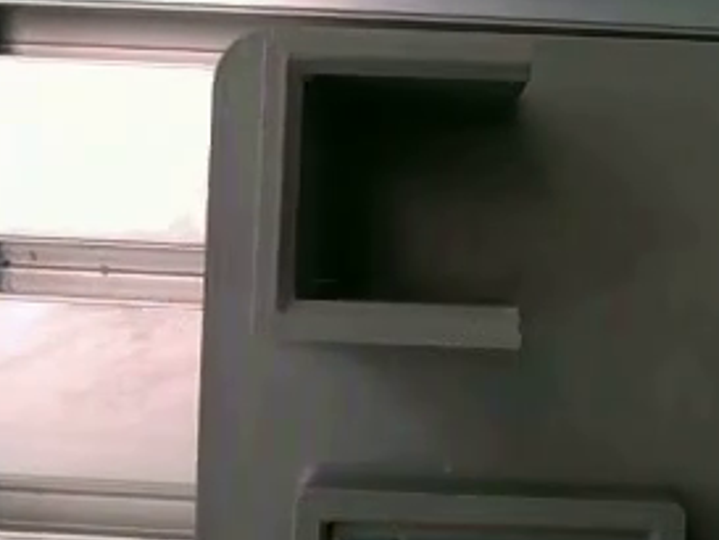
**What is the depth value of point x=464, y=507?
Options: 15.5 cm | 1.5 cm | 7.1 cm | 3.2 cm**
15.5 cm

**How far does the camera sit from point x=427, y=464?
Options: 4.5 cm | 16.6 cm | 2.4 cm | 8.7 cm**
16.6 cm

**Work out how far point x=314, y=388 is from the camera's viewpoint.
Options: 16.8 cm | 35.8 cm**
16.8 cm

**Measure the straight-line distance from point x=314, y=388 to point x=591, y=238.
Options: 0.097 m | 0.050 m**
0.050 m

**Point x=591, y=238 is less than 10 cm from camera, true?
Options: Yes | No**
No

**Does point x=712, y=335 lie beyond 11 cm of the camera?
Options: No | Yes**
Yes

